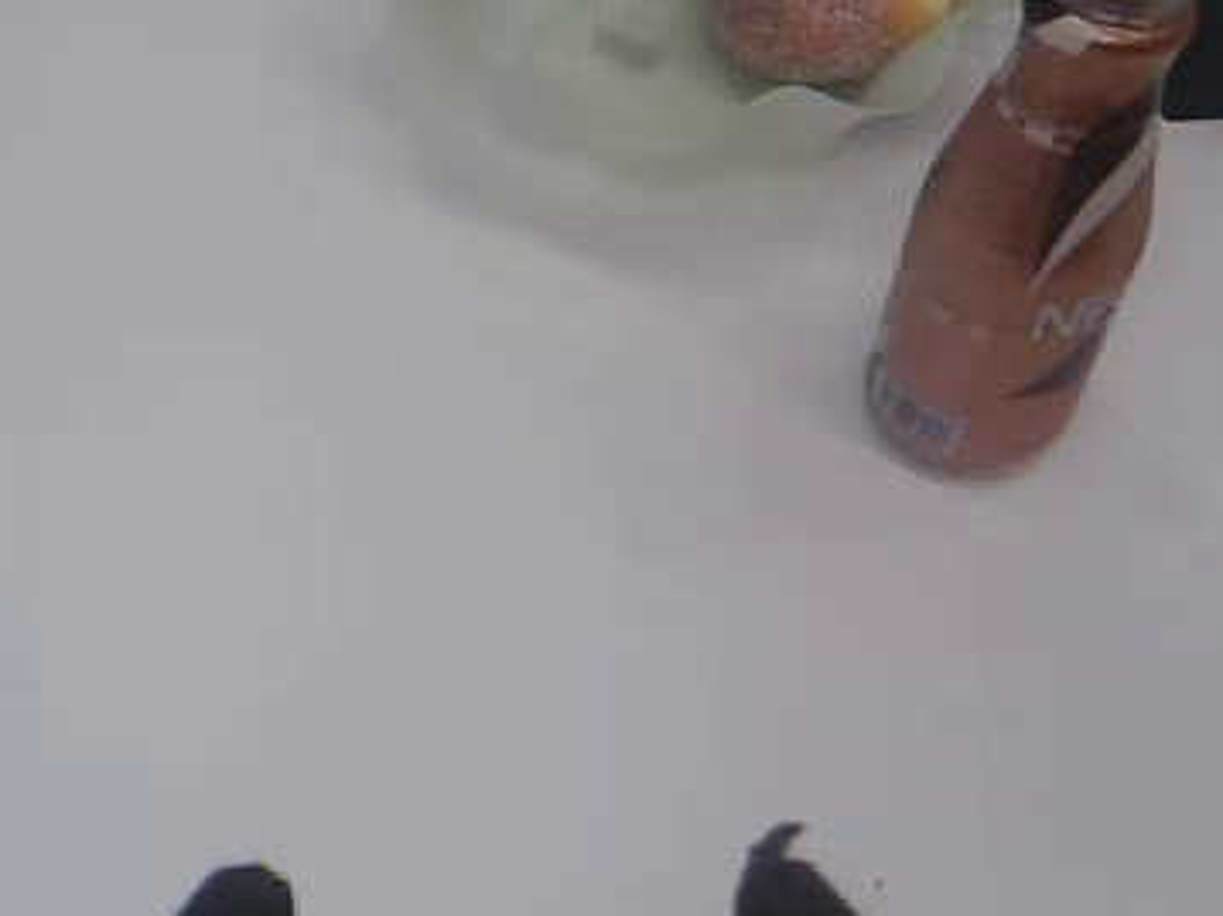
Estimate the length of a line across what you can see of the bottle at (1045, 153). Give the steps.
Actual size ≈ 4.7 cm
Opposite edges: (966, 120), (1151, 199)
Apparent size = √((1151 − 966)² + (199 − 120)²) = 201 px
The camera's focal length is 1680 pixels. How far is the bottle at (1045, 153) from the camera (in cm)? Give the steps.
Depth = focal length × actual size / apparent size = 1680 × 4.7 / 201 = 39.3 cm
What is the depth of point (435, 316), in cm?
50.2
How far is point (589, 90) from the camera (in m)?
0.570
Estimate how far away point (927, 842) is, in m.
0.395
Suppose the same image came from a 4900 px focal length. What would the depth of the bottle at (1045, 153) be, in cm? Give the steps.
Depth = focal length × actual size / apparent size = 4900 × 4.7 / 201 = 114.6 cm
